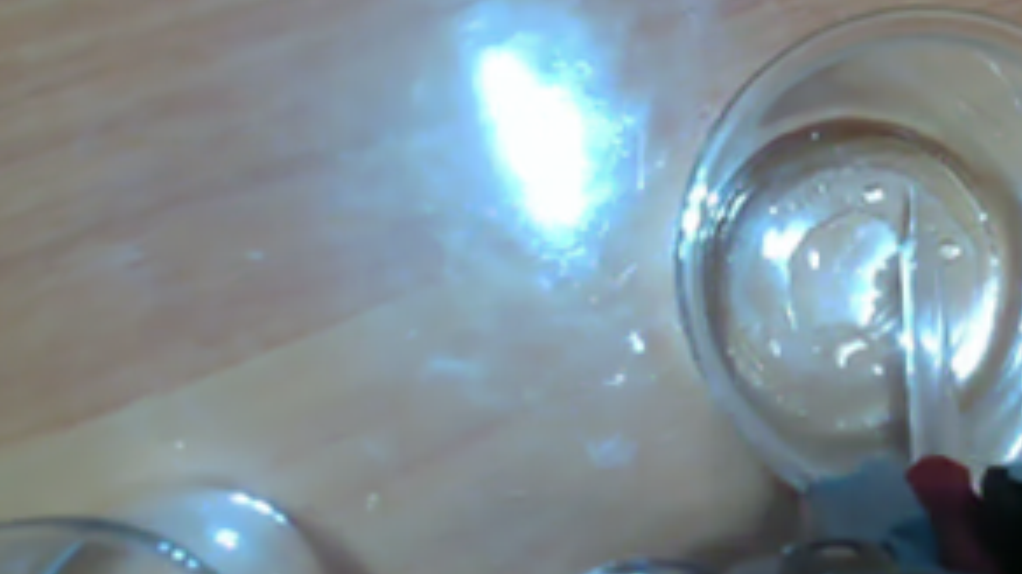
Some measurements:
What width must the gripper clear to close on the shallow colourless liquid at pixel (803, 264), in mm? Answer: Probably around 67 millimeters.
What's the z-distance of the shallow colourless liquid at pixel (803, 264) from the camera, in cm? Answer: About 34.2 centimeters.
